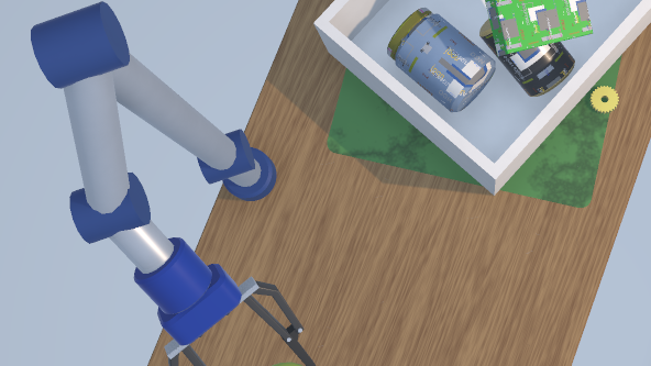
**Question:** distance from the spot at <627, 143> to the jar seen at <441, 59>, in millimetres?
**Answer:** Approx. 268mm.

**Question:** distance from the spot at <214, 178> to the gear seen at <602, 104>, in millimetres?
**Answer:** Approx. 507mm.

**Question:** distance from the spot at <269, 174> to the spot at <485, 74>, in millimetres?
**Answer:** Approx. 308mm.

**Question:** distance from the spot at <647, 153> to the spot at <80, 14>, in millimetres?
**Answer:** Approx. 1568mm.

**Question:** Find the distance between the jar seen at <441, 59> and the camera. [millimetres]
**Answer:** Approx. 1176mm.

